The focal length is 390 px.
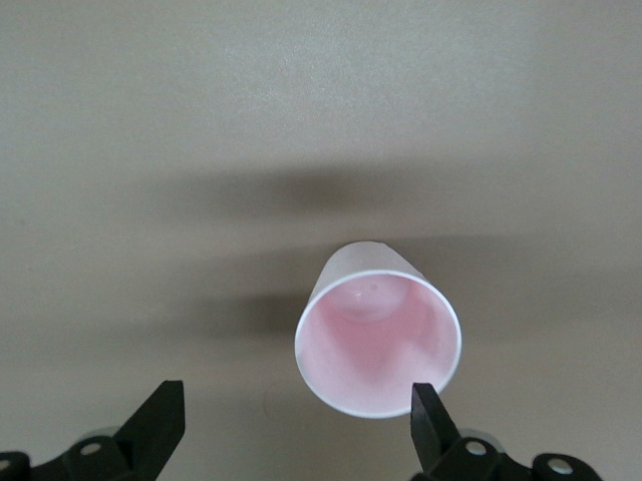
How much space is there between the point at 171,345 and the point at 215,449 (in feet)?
0.314

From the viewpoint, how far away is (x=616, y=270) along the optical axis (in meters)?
0.254

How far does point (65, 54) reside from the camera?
21.8 centimetres

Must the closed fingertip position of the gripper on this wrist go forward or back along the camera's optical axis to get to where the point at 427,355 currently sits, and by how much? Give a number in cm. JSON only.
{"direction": "forward", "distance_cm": 3.9}

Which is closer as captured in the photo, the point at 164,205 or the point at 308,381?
the point at 308,381

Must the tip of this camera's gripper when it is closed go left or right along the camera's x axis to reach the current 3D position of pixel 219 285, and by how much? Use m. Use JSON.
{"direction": "left", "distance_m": 0.060}

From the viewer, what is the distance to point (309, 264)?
0.254 m

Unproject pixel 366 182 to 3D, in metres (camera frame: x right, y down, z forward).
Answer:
(0.026, -0.038, 0.238)

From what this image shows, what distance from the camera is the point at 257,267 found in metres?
0.255

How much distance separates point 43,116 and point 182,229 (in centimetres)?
10.2

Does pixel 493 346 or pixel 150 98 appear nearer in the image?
pixel 150 98

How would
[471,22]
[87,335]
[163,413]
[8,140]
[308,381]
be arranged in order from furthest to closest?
[87,335]
[8,140]
[471,22]
[308,381]
[163,413]

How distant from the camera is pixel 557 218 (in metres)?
0.244

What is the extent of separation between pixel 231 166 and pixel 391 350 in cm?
14.6

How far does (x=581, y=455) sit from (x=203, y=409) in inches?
11.56

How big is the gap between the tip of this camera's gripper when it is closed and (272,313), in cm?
10.5

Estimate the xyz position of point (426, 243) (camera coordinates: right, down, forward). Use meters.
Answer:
(0.066, -0.001, 0.250)

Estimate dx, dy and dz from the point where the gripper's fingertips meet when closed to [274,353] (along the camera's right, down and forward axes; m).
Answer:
(-0.025, 0.014, 0.110)

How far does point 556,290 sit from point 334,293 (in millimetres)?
149

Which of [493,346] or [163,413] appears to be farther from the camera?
[493,346]

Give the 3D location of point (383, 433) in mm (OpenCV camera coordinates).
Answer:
(45, 144, 295)

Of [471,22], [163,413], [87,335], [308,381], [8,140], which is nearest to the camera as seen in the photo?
[163,413]

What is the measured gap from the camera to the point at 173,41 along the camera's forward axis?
0.708ft

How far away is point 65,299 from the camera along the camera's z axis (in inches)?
10.37

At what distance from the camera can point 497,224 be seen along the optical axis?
0.806ft

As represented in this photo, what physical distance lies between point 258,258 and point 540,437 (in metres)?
0.254

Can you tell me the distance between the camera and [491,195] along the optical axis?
0.240 metres
